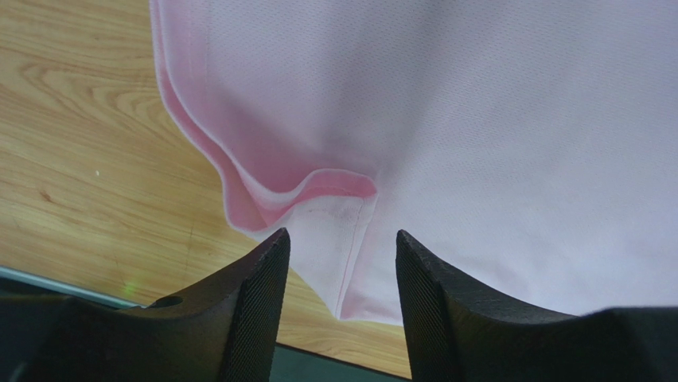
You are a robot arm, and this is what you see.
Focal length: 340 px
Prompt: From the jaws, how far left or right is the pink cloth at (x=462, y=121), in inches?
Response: Taken left-right from the claw, the pink cloth at (x=462, y=121) is located 2.1 in right.

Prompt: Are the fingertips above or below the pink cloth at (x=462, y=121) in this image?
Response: The fingertips appear below the pink cloth at (x=462, y=121) in the image.

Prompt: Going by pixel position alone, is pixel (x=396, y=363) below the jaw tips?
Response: Yes.

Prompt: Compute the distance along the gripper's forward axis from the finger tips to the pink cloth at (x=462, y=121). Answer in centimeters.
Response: Along where the gripper points, the separation between its tips and the pink cloth at (x=462, y=121) is 4.2 cm.

